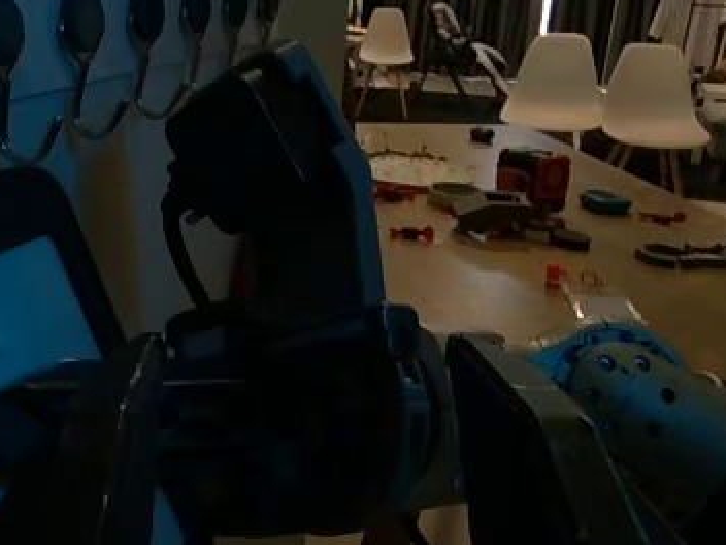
Find the distance between point (665, 362) and the camera. No need to be exact.
Answer: 31 cm
Find the distance between point (448, 285) and the camera. No need to be exact.
Answer: 86 cm
Find the distance between point (355, 321) and the camera. No need to be exact.
Answer: 21 cm
Find the distance between point (355, 298) and the camera. No need to be exact.
Answer: 23 cm
Find the distance between point (31, 413) and the camera. No need to be exact.
Answer: 18 cm
Find the distance between point (71, 453) and the camera. No need to be exact.
Answer: 8 cm
